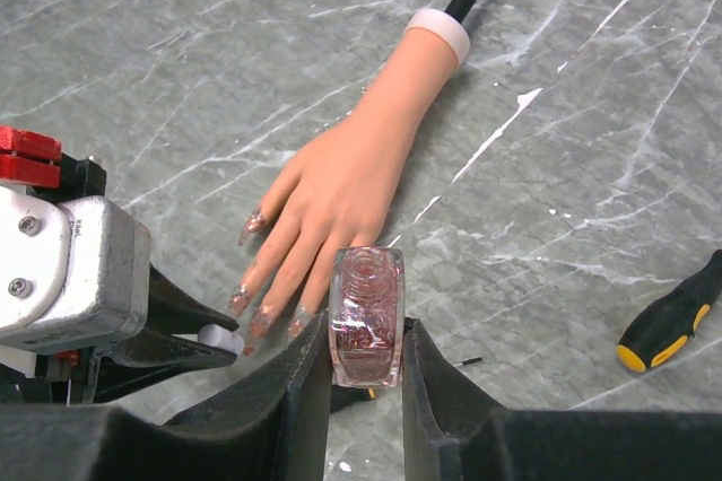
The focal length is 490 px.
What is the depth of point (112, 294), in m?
0.145
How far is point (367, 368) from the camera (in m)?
0.139
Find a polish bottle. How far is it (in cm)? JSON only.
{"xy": [365, 299], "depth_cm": 13.5}
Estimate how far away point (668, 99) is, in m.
0.355
